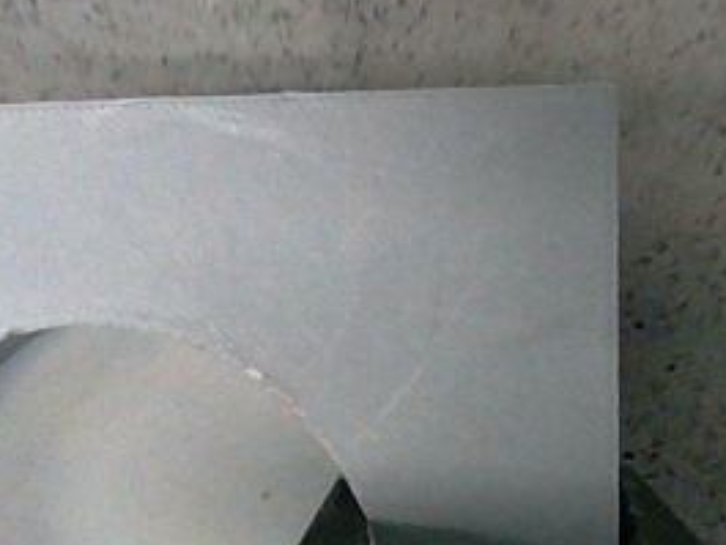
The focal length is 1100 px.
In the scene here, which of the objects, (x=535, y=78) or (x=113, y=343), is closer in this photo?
(x=113, y=343)

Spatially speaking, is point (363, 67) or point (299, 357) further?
point (363, 67)

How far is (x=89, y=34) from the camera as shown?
0.214 metres

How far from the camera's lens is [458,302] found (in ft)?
0.288

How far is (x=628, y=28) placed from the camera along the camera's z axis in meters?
0.205

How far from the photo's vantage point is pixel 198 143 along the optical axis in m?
0.092

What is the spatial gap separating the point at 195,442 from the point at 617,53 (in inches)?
5.17

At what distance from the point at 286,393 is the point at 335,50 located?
0.130m

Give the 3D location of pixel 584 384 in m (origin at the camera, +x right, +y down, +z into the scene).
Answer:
(0.018, 0.009, 0.088)

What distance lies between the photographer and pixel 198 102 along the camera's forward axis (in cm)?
9.2

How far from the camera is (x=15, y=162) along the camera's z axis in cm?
9.3

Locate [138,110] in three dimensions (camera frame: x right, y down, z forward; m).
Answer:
(-0.019, -0.014, 0.093)

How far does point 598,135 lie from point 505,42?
124mm

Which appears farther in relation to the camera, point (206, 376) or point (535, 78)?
point (535, 78)

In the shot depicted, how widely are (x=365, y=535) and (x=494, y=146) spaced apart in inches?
1.29

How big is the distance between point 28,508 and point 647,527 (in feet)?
0.196

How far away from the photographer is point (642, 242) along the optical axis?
19.9 cm

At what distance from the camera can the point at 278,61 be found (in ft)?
0.689

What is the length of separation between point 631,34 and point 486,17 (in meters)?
0.027

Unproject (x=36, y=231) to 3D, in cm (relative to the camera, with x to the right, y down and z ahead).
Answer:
(-2.8, -0.4, 9.3)

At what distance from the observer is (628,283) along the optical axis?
198 millimetres
